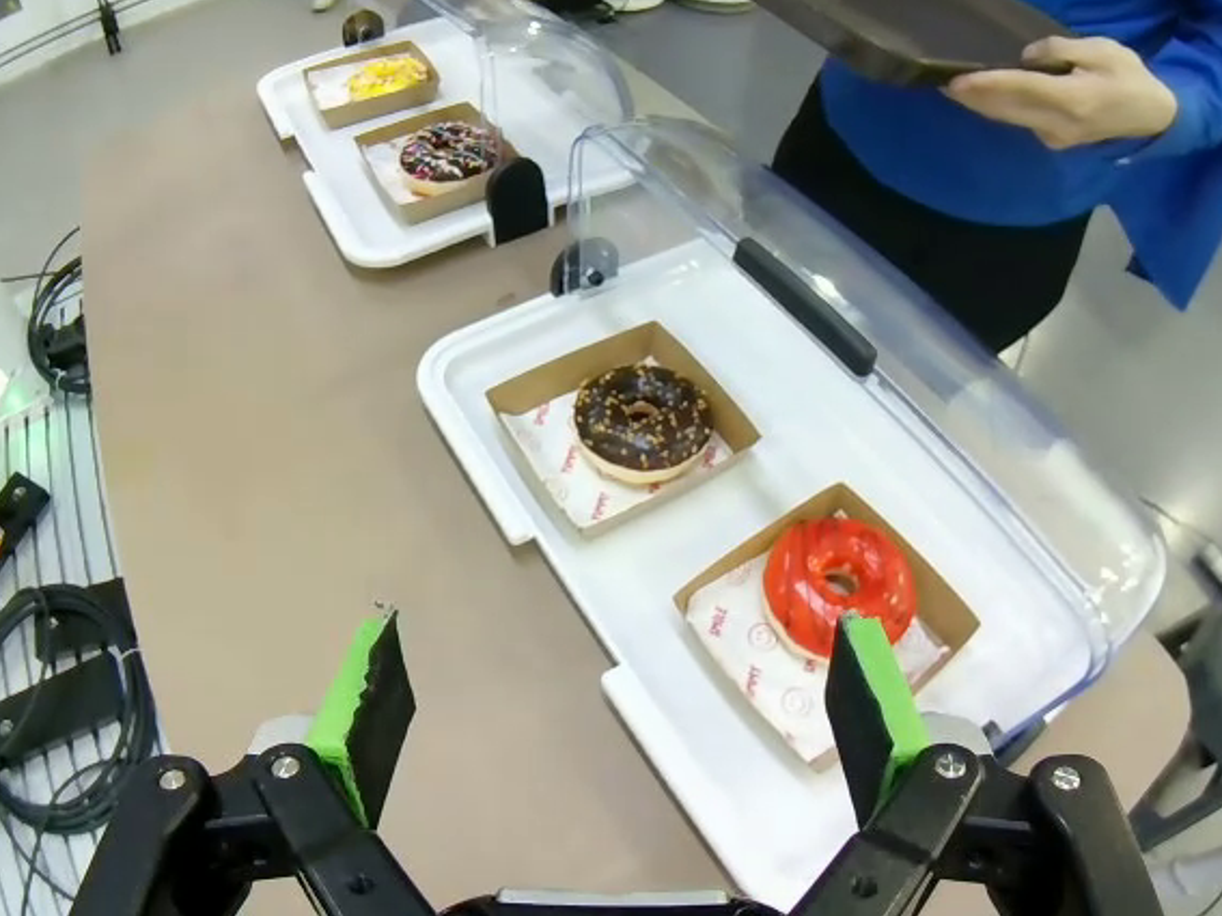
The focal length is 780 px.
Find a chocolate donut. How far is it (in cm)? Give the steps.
Pixel: (641, 419)
Endpoints: (581, 439), (710, 406)
Apparent size = √((710 - 581)² + (439 - 406)²) = 133 px
True size ≈ 9.0 cm
Distance = focal length · true size / apparent size = 780 · 9.0 / 133 = 52.8 cm
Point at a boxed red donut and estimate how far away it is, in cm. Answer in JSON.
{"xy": [781, 682], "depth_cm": 43.2}
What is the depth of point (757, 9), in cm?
312.3
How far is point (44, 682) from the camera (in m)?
0.533
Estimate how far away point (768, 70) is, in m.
2.762
